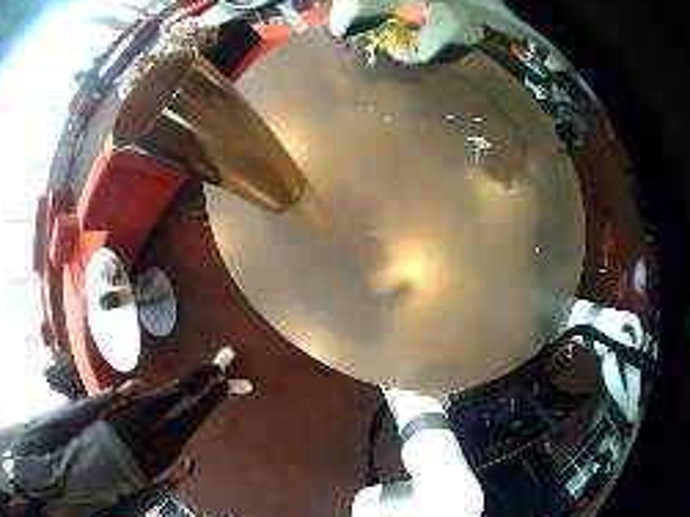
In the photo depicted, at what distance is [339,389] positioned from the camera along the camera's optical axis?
3.759ft

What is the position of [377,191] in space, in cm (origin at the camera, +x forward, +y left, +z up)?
(35.3, -5.7, 11.3)

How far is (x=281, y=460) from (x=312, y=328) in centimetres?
173.1

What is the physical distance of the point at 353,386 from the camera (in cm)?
114.7

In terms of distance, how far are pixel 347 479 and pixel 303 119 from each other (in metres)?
2.146

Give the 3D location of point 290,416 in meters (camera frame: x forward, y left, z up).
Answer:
(1.136, 0.341, -1.109)

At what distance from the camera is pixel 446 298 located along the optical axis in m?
0.337

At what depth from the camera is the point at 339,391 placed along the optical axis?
114.4 cm

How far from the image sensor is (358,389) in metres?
1.145

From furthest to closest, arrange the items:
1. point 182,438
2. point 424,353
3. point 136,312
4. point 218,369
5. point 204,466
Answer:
point 204,466 > point 218,369 > point 136,312 > point 182,438 > point 424,353

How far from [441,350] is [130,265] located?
2159 millimetres

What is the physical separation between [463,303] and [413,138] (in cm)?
29.4

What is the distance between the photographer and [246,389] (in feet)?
3.507

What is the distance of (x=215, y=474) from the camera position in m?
1.114

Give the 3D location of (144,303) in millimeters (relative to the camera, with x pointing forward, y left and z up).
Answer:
(1096, 1555, -284)

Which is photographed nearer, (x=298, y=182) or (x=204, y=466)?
(x=298, y=182)

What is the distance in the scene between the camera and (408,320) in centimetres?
33.9

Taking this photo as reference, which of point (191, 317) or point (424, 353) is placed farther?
point (191, 317)

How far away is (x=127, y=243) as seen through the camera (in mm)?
1017

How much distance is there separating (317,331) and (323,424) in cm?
127.4

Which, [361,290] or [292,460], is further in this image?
[292,460]

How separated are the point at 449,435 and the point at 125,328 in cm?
157.9

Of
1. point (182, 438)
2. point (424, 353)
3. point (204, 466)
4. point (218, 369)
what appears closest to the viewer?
point (424, 353)
